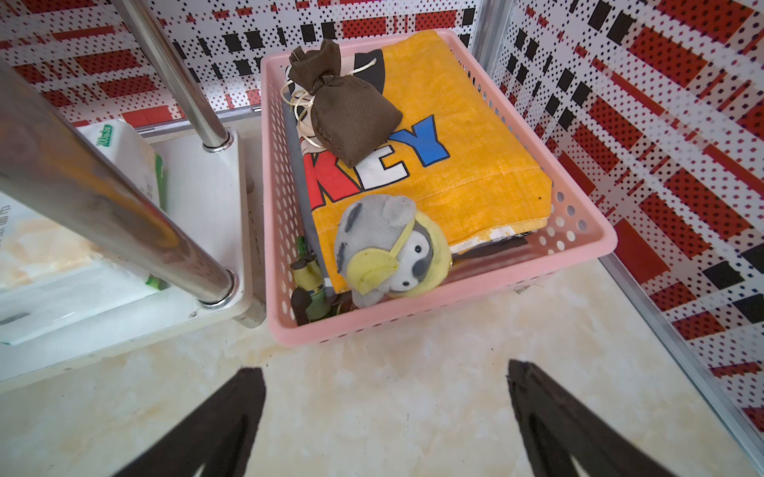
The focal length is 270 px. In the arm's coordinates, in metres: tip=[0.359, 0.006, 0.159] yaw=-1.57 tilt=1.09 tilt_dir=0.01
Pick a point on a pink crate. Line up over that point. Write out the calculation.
Pink crate: at (574, 212)
Going straight down, the gripper lands at: (390, 417)
Error right in the image ≈ 0.162 m
Error up in the image ≈ 0.137 m
Image right, in the arm's axes = (cos(yaw), sin(yaw)) = (cos(-1.57), sin(-1.57)) = (0.001, -1.000)
Image up, in the arm's axes = (-sin(yaw), cos(yaw)) = (1.000, 0.001)
Move = error right * image right + error up * image up = 0.162 * (0.001, -1.000) + 0.137 * (1.000, 0.001) = (0.137, -0.162) m
Target = tip + move = (0.359, 0.006) + (0.137, -0.162) = (0.496, -0.156) m
Distance to move = sqrt(0.137^2 + (-0.162)^2) = 0.212 m
Lined up before the move (within 0.02 m)? 0.212 >= 0.02, so no
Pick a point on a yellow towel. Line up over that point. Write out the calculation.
Yellow towel: at (452, 159)
Going straight down, the gripper lands at: (390, 417)
Error right in the image ≈ 0.059 m
Error up in the image ≈ 0.182 m
Image right, in the arm's axes = (cos(yaw), sin(yaw)) = (cos(-1.57), sin(-1.57)) = (0.001, -1.000)
Image up, in the arm's axes = (-sin(yaw), cos(yaw)) = (1.000, 0.001)
Move = error right * image right + error up * image up = 0.059 * (0.001, -1.000) + 0.182 * (1.000, 0.001) = (0.182, -0.059) m
Target = tip + move = (0.359, 0.006) + (0.182, -0.059) = (0.541, -0.053) m
Distance to move = sqrt(0.182^2 + (-0.059)^2) = 0.191 m
Lined up before the move (within 0.02 m)? 0.191 >= 0.02, so no
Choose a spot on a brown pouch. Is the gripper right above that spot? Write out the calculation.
Brown pouch: at (354, 118)
Going straight down, the gripper lands at: (390, 417)
Error right in the image ≈ -0.031 m
Error up in the image ≈ 0.210 m
Image right, in the arm's axes = (cos(yaw), sin(yaw)) = (cos(-1.57), sin(-1.57)) = (0.001, -1.000)
Image up, in the arm's axes = (-sin(yaw), cos(yaw)) = (1.000, 0.001)
Move = error right * image right + error up * image up = -0.031 * (0.001, -1.000) + 0.210 * (1.000, 0.001) = (0.210, 0.031) m
Target = tip + move = (0.359, 0.006) + (0.210, 0.031) = (0.569, 0.037) m
Distance to move = sqrt(0.210^2 + 0.031^2) = 0.212 m
Lined up (within 0.02 m)? 0.212 >= 0.02, so no
